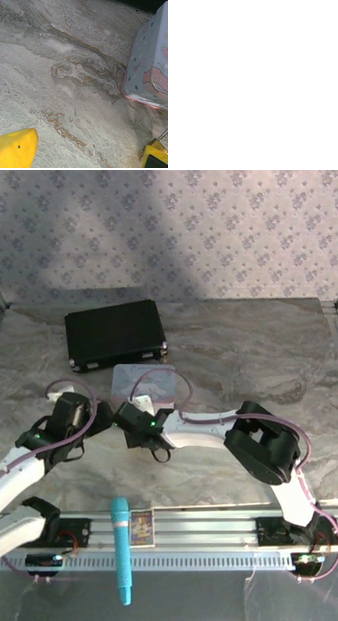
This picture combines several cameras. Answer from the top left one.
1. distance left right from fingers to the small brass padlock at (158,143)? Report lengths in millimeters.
78 right
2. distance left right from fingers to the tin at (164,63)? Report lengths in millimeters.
68 right
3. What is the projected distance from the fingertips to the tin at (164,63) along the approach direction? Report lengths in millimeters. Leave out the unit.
83
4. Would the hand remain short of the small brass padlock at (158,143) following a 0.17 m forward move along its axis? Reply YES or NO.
NO
